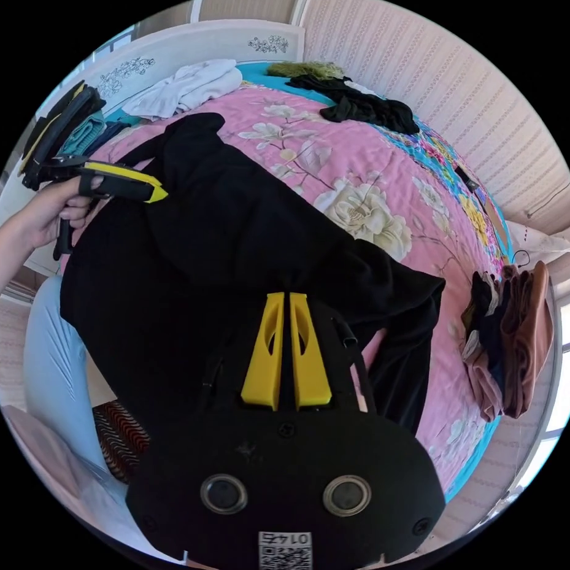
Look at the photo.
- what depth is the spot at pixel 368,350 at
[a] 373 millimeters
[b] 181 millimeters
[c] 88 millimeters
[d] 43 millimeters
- [b]
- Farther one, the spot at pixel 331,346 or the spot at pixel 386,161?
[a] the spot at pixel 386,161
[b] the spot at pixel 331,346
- [a]
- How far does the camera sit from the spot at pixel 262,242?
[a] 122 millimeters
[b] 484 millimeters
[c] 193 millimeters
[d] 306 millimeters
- [c]
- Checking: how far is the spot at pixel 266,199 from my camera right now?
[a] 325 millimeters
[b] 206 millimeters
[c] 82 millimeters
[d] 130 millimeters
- [b]
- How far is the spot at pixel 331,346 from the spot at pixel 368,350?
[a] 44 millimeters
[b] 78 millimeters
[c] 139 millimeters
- [c]
